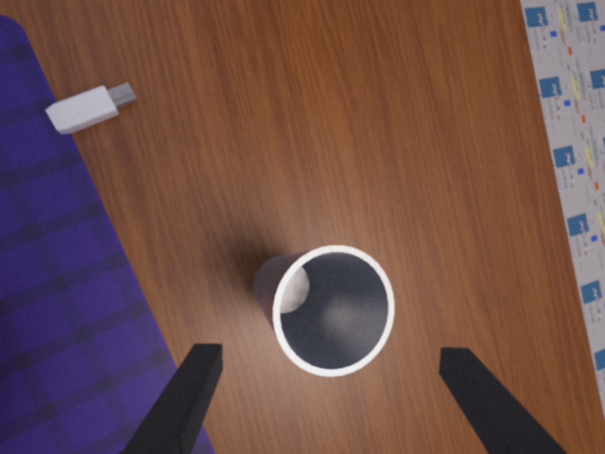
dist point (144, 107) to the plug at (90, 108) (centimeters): 3.6
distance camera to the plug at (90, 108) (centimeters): 26.2
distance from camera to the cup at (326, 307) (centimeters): 27.9
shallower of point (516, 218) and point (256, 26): point (256, 26)
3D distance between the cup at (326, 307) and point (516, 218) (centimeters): 22.3
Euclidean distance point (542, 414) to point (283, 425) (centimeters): 25.8
